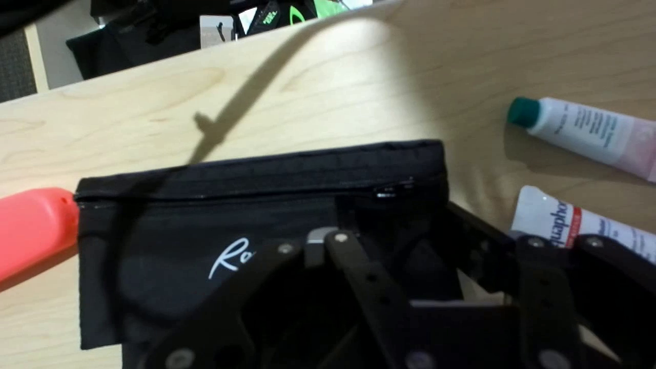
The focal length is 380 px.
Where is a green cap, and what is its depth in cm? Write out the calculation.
Pixel: (525, 106)
Edge pixels: (519, 126), (527, 98)
Size in pixels = √((527 − 519)² + (126 − 98)²) = 29 px
Actual size ≈ 1.1 cm
Depth = focal length × actual size ÷ size in pixels = 380 × 1.1 ÷ 29 = 14.4 cm
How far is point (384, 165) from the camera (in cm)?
14.9
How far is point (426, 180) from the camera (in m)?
0.148
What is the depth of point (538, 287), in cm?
9.4
